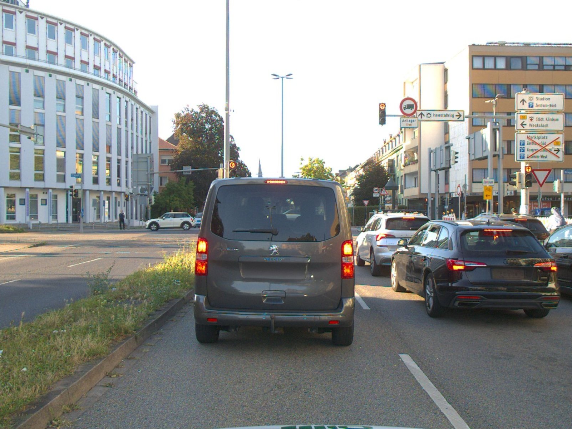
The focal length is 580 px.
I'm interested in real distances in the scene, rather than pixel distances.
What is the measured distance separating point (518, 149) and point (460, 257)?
1668 cm

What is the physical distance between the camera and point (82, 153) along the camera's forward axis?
64334 millimetres

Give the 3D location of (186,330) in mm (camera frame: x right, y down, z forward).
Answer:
(-1284, 1429, 7493)

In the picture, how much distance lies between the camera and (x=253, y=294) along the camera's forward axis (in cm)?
624

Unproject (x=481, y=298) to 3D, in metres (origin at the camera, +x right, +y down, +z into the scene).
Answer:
(2.69, 1.10, 7.91)

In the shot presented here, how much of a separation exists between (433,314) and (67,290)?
7.13 m

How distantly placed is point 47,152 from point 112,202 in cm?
1105

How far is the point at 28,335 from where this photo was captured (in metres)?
6.20

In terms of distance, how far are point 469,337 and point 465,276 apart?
0.94 meters

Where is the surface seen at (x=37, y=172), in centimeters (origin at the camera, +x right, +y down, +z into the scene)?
(-2761, -447, 6476)

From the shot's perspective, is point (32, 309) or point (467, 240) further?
point (32, 309)

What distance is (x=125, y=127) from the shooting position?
7278 centimetres

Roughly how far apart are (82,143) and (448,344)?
63.1 metres

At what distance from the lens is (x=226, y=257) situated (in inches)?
248

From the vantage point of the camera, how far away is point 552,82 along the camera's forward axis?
198ft

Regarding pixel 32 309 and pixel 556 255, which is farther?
pixel 32 309

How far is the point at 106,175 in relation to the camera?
6802 centimetres

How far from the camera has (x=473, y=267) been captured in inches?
317

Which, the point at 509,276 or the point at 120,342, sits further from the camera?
the point at 509,276

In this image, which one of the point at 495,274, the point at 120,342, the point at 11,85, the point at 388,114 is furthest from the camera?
the point at 11,85

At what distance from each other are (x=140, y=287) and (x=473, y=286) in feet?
18.8

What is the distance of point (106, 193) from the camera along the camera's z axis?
232 ft

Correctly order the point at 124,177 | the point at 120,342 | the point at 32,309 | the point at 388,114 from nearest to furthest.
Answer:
the point at 120,342 < the point at 32,309 < the point at 388,114 < the point at 124,177
